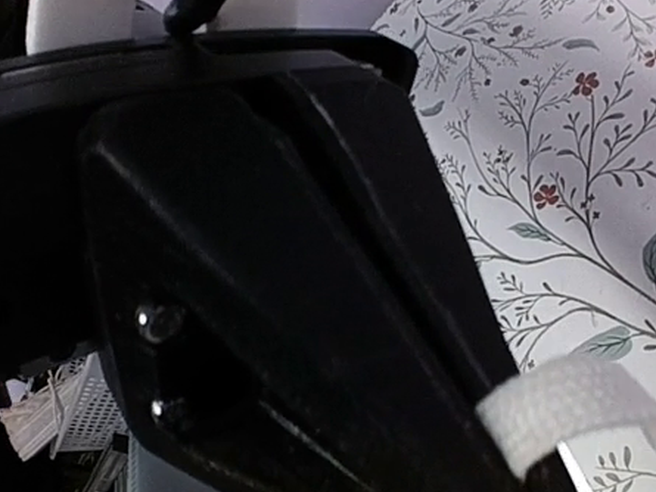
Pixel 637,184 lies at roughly 20.7 centimeters from the camera.
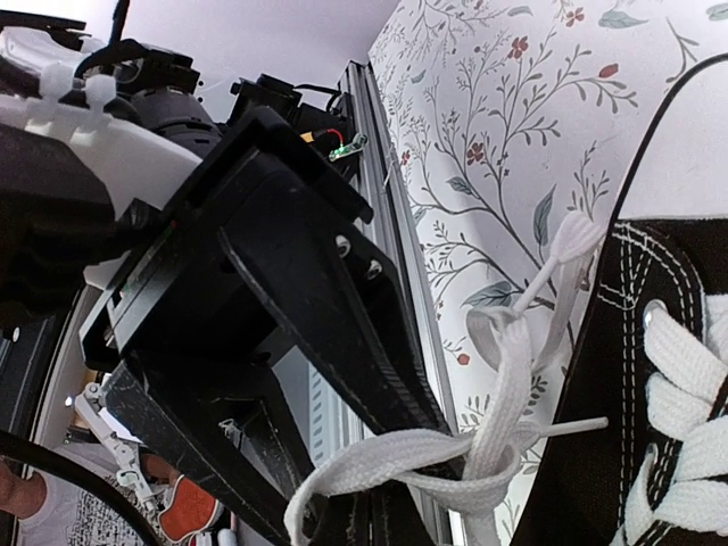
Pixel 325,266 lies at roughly 8.1 centimeters from the camera.
